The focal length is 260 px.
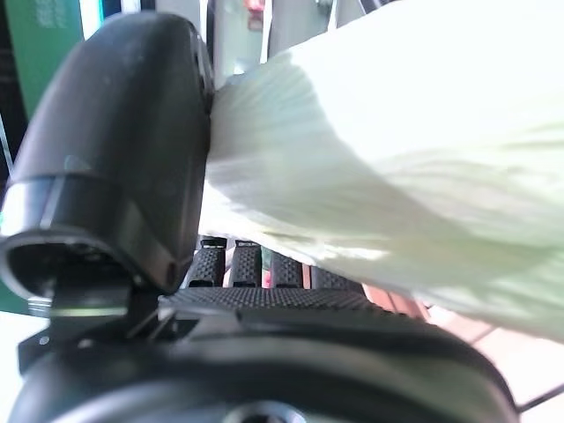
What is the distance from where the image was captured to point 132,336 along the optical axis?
0.05m

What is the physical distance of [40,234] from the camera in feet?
0.15

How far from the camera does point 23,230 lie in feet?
0.15

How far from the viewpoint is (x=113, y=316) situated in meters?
0.05

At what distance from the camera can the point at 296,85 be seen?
79 mm

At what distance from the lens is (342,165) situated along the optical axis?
0.07 meters

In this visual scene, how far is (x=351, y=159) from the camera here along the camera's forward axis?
70 mm

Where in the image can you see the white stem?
(397, 132)
